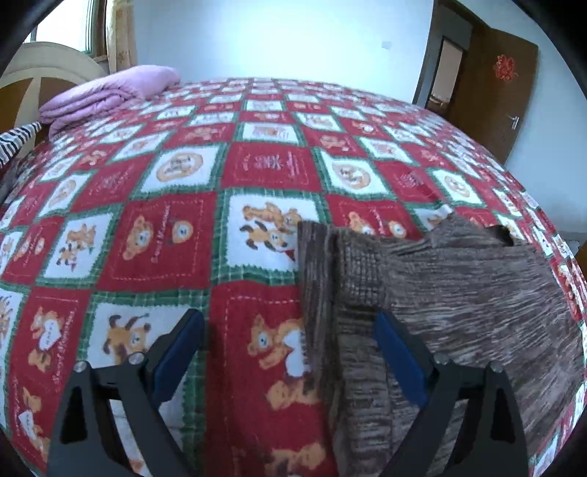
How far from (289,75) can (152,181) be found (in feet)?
5.997

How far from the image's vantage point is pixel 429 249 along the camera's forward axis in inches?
6.42

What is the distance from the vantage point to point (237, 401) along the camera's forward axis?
88 mm

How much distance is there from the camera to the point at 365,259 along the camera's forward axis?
139mm

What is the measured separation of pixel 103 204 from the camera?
17.0 centimetres

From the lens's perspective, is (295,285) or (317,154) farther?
(317,154)

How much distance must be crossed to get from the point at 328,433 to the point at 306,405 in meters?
0.019

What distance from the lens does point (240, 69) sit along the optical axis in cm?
132.3

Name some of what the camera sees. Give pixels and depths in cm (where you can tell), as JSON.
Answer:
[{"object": "folded lilac blanket", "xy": [106, 95]}, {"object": "brown knit garment", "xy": [458, 304], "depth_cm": 13.1}, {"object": "brown door", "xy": [492, 91]}]

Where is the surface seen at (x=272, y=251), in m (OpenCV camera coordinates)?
(-0.010, 0.001, 0.151)

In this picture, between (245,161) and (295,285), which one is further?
(245,161)

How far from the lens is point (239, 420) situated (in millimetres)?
82

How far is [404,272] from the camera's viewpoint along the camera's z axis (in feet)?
0.485

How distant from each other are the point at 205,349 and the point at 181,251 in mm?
72

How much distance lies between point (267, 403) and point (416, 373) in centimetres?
6.9

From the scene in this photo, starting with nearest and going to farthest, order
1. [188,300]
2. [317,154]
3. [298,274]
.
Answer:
[188,300]
[298,274]
[317,154]

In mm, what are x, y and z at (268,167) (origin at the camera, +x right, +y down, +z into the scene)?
(-19, -84, 218)

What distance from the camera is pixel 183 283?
0.422 feet
